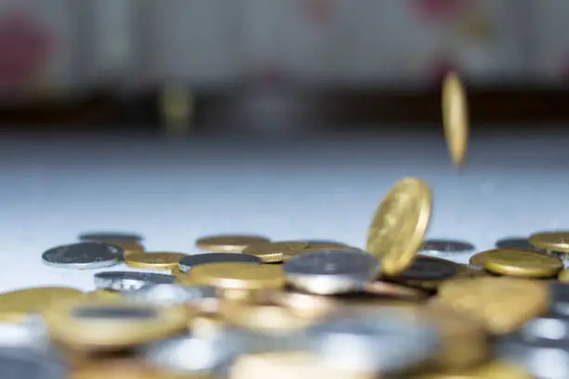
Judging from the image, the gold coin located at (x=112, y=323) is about 2.6 cm long.
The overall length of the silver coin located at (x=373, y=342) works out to 2.3 cm.
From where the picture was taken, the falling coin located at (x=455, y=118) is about 31.1 cm away.
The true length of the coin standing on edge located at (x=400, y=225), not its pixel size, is 2.3 cm.
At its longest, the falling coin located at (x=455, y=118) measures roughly 2.6 cm.
